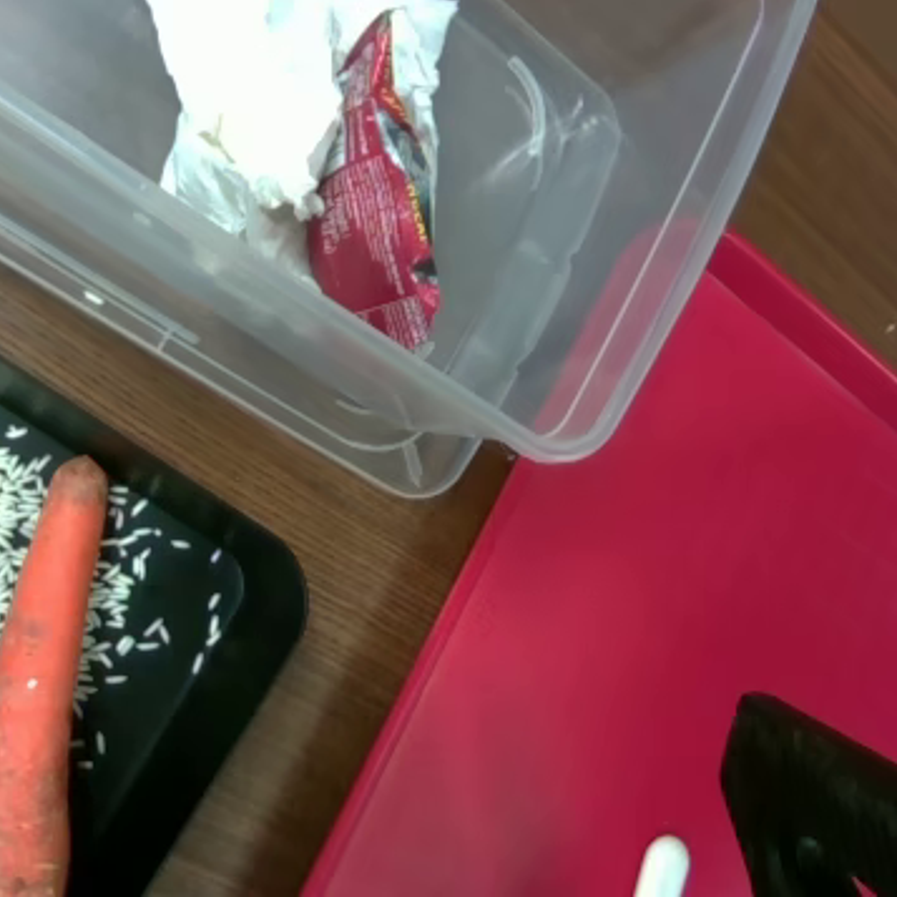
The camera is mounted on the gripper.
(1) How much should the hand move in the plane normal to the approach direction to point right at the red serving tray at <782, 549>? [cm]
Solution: 20.4 centimeters to the right, then 13.2 centimeters down
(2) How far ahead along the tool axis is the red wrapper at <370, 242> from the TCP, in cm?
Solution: about 17.9 centimeters
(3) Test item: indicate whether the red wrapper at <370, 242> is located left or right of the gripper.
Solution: right
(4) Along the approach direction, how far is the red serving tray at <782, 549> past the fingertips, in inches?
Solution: about 9.5 inches
